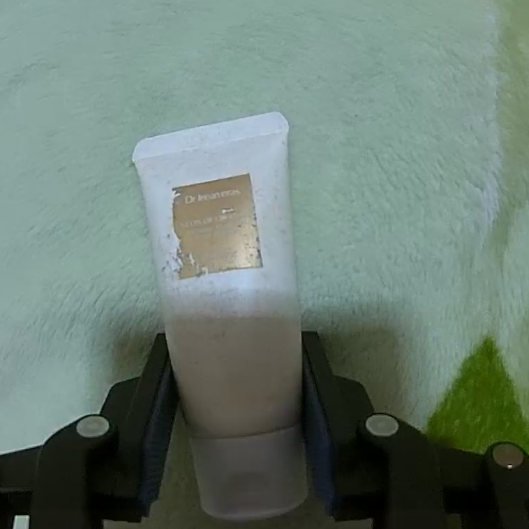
(1) What's the actual width across the white cream tube in cm?
Solution: For the white cream tube, the width is 3.3 centimeters.
(2) Along the viewing direction, how far away is the white cream tube in cm?
Solution: The estimated depth of the white cream tube from the camera is 10.9 centimeters.
